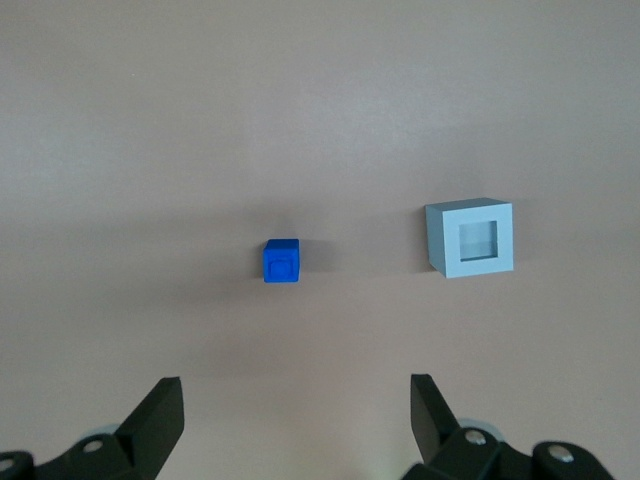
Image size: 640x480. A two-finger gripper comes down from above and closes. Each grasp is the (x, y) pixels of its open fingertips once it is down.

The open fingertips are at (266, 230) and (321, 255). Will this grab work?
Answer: No

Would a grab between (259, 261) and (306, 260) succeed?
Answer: Yes

